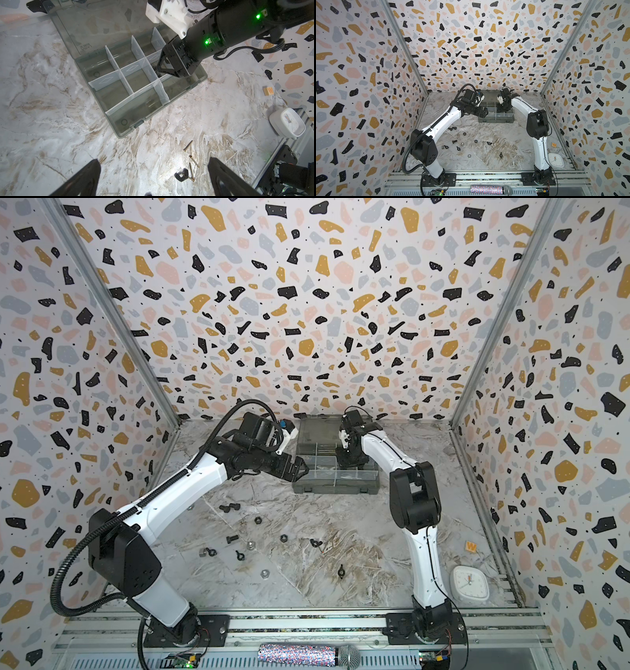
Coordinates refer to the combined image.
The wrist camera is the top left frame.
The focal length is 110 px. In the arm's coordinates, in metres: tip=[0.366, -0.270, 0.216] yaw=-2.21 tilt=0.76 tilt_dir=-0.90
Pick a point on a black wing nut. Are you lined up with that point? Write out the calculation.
Black wing nut: at (182, 179)
Where the gripper would land if lowered vertically: (134, 145)
Offset right in the picture ≈ 0.128 m
Offset up in the picture ≈ -0.084 m
Picture right, in the arm's axes = (cos(yaw), sin(yaw)) = (cos(-2.21), sin(-2.21)) = (-0.597, -0.803)
Picture up, in the arm's axes = (-sin(yaw), cos(yaw)) = (0.803, -0.597)
Move = offset right · picture right + offset up · picture up = 0.128 · (-0.597, -0.803) + (-0.084) · (0.803, -0.597) = (-0.144, -0.053) m
New position = tip + move = (0.366, -0.270) + (-0.144, -0.053) = (0.222, -0.323) m
Distance to move = √((-0.144)² + (-0.053)²) = 0.153 m
Lined up (within 0.02 m)? 0.153 ≥ 0.02, so no
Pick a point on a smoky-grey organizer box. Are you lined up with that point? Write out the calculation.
Smoky-grey organizer box: at (95, 28)
Where the gripper would land if lowered vertically: (134, 145)
Offset right in the picture ≈ -0.128 m
Offset up in the picture ≈ 0.305 m
Picture right, in the arm's axes = (cos(yaw), sin(yaw)) = (cos(-2.21), sin(-2.21)) = (-0.597, -0.803)
Picture up, in the arm's axes = (-sin(yaw), cos(yaw)) = (0.803, -0.597)
Move = offset right · picture right + offset up · picture up = -0.128 · (-0.597, -0.803) + 0.305 · (0.803, -0.597) = (0.321, -0.079) m
New position = tip + move = (0.366, -0.270) + (0.321, -0.079) = (0.687, -0.349) m
Distance to move = √(0.321² + (-0.079)²) = 0.331 m
Lined up (within 0.02 m)? 0.331 ≥ 0.02, so no
